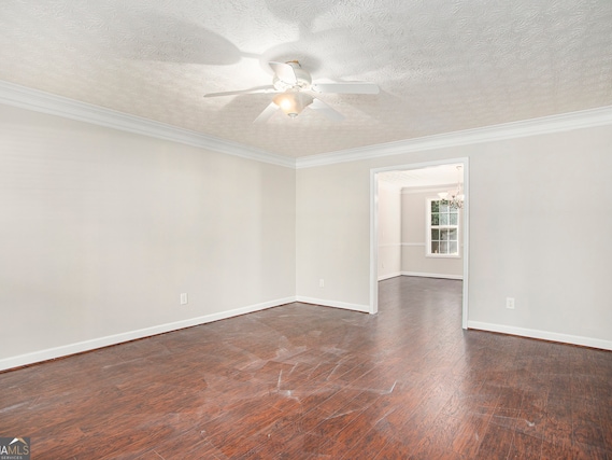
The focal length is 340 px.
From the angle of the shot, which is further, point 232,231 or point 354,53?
point 232,231

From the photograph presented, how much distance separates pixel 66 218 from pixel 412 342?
12.5 ft

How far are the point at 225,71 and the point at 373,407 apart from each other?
2.74 m

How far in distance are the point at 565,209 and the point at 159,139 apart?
4669mm

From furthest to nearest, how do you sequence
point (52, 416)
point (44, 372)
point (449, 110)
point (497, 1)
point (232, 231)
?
point (232, 231), point (449, 110), point (44, 372), point (52, 416), point (497, 1)

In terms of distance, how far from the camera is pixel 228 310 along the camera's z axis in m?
4.85

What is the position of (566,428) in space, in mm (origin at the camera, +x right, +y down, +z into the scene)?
(1618, 1231, 2119)

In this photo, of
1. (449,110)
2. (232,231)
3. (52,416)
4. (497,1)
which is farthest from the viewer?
(232,231)

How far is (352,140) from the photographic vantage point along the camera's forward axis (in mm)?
4714

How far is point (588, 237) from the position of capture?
3.58 m

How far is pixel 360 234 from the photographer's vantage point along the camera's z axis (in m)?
5.25

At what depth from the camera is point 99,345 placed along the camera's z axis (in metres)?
3.55

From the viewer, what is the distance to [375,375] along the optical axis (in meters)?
2.91

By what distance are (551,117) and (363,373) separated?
11.0 feet

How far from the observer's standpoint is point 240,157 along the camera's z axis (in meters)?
5.03

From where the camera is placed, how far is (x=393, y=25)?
2.11 metres

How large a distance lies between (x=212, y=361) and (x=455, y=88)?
3.33 meters

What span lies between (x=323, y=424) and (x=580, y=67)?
126 inches

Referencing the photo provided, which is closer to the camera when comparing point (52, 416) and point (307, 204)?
point (52, 416)

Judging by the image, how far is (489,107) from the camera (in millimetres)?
3437

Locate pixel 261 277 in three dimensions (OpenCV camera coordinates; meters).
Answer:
(-0.69, 0.74, 5.36)

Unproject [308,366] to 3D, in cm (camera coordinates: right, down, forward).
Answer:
(2, 123, 308)

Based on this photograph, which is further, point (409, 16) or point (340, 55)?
point (340, 55)
